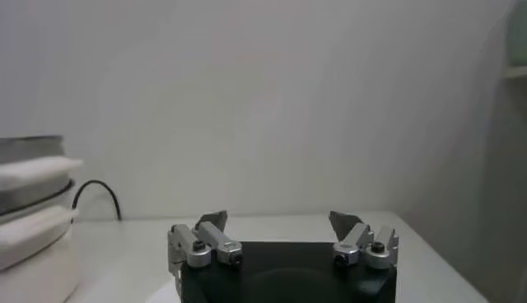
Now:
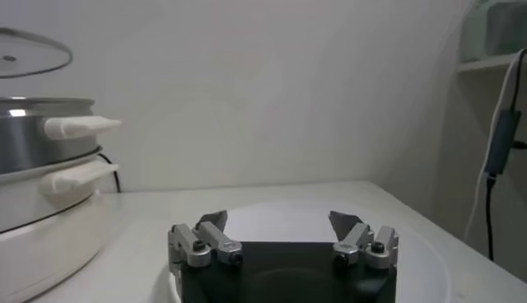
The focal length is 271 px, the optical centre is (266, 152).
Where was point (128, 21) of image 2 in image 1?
[122, 43]
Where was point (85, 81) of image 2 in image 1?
[83, 105]
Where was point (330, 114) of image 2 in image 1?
[342, 134]
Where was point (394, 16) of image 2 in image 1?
[418, 16]
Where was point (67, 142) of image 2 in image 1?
[9, 190]
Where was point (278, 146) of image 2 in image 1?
[283, 171]
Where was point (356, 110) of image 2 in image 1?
[374, 129]
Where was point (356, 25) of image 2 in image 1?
[370, 31]
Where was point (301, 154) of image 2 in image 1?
[310, 179]
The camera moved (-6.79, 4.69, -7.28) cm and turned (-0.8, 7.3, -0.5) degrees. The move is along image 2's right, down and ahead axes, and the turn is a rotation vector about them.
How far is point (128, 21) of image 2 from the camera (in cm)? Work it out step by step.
In image 1: (122, 43)
Lens distortion: small
With the camera's turn undone = (122, 43) rotated by (0.8, -7.3, 0.5) degrees = (74, 28)
Shift in x = 74 − 128 = -54 px
Pixels from centre = 74 − 266 = -192 px
Depth = (focal length × move right − pixels from centre × move ahead) ÷ shift = (271 × (-6.79) − (-192) × (-7.28)) ÷ (-54) = (-1840.09 − 1397.76) ÷ (-54) = -3237.85 ÷ (-54) = 60.0 cm
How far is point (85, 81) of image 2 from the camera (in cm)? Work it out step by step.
In image 1: (83, 105)
Lens distortion: small
With the camera's turn undone = (83, 105) rotated by (0.8, -7.3, 0.5) degrees = (28, 94)
Shift in x = 28 − 85 = -57 px
Pixels from centre = 28 − 266 = -238 px
Depth = (focal length × move right − pixels from centre × move ahead) ÷ shift = (271 × (-6.79) − (-238) × (-7.28)) ÷ (-57) = (-1840.09 − 1732.64) ÷ (-57) = -3572.73 ÷ (-57) = 62.7 cm
